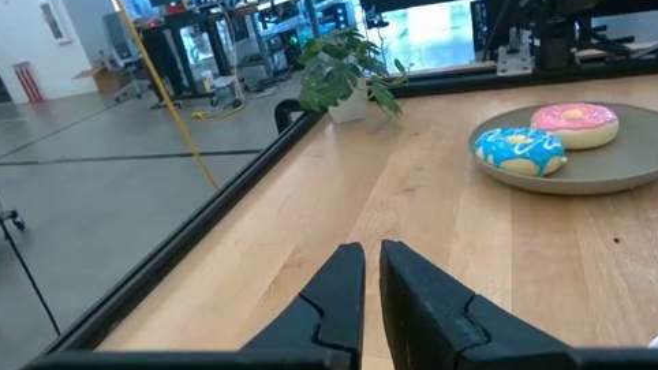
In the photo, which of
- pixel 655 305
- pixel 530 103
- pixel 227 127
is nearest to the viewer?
pixel 655 305

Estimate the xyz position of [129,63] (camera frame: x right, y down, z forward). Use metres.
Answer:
(-2.361, -1.434, 5.139)

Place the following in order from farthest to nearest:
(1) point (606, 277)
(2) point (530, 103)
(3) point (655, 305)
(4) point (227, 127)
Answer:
(4) point (227, 127) > (2) point (530, 103) > (1) point (606, 277) > (3) point (655, 305)

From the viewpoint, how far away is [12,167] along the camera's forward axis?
3.73m

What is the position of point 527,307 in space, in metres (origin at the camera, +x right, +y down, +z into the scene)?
(0.131, 0.081, 0.292)

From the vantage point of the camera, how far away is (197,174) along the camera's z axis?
2.83m

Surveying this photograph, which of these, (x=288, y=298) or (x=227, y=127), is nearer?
(x=288, y=298)

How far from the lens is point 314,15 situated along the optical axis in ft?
13.81

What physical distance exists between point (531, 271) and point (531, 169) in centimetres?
12.5

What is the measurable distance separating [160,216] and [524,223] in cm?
227.9

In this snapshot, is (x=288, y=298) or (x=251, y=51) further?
(x=251, y=51)

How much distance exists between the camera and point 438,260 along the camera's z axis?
35.4cm

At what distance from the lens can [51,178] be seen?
328.2 cm

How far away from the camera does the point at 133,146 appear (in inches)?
140.02

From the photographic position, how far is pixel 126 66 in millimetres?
5153

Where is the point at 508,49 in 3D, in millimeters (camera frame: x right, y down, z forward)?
(303, -229, 741)

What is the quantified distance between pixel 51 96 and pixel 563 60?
610.2 centimetres

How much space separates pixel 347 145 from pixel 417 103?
172 mm

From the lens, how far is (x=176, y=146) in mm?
3347

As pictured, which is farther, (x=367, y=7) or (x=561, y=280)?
(x=367, y=7)

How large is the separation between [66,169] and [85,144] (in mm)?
625

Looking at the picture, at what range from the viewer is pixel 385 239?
0.39 m

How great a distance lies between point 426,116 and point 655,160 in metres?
0.30
